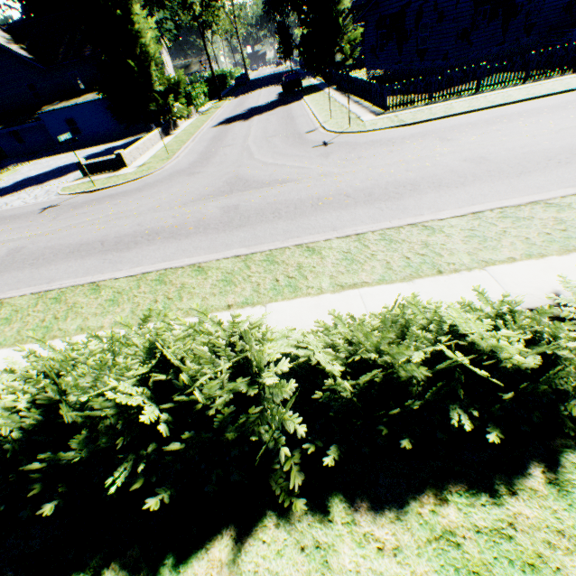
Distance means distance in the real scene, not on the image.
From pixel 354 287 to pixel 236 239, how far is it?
3949mm

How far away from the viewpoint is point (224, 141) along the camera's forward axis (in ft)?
60.8

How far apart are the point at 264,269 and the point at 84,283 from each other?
4.87 meters

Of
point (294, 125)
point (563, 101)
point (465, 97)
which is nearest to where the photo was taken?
point (563, 101)

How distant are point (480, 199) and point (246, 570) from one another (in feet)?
27.8

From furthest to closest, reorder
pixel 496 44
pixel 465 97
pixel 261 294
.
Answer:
pixel 496 44 > pixel 465 97 > pixel 261 294

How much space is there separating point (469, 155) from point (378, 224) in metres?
5.07

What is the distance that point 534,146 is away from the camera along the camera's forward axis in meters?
9.04

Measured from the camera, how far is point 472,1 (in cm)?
1923

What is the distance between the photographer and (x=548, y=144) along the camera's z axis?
8.95 meters

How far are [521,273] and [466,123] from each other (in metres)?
10.5

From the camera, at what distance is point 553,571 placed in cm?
242

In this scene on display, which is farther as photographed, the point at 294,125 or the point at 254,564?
the point at 294,125

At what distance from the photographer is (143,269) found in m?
7.69

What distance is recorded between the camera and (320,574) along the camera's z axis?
2.66m

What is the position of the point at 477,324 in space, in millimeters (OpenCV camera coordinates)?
(2037, 391, 3109)

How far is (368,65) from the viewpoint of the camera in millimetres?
27978

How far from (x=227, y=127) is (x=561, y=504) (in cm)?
2541

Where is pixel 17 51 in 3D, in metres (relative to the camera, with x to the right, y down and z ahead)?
(-26.78, -23.42, 28.62)

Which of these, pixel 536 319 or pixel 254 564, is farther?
pixel 536 319

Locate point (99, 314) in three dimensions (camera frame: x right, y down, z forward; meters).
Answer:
(-4.08, 0.57, 6.27)

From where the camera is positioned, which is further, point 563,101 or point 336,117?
point 336,117

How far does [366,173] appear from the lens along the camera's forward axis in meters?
9.86
